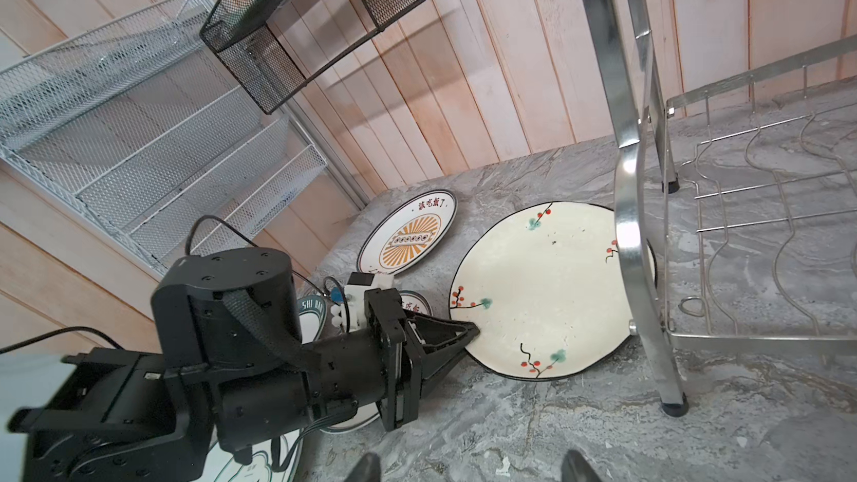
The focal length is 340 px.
Sweeping your eyes across from the right edge, would the dish rack at pixel (823, 239) be seen before or after the midpoint?
(A) after
(B) before
B

If this image were displayed mirrored, would the part of the dish rack at pixel (823, 239) show up on the right or left half?
(A) left
(B) right
A

